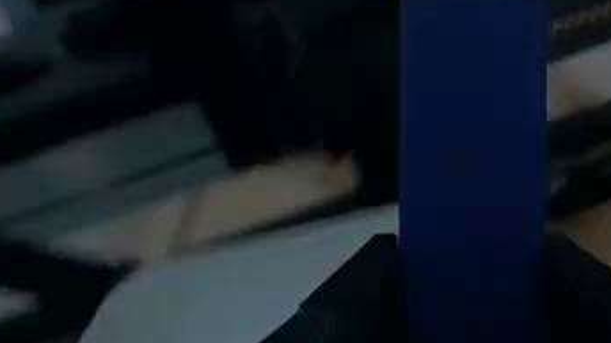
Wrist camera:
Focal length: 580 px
Prompt: Is the gap between the camera and the spot at pixel (237,327) smaller than 15 inches?
Response: yes

Prompt: Given 2 inches, is the dark blue bar at (473,192) nearer the camera than that?
Response: no

Prompt: Next, the distance between the spot at pixel (244,340) and the dark blue bar at (473,192). (in inches)
Response: A straight line from the spot at pixel (244,340) to the dark blue bar at (473,192) would be 9.3 inches long.

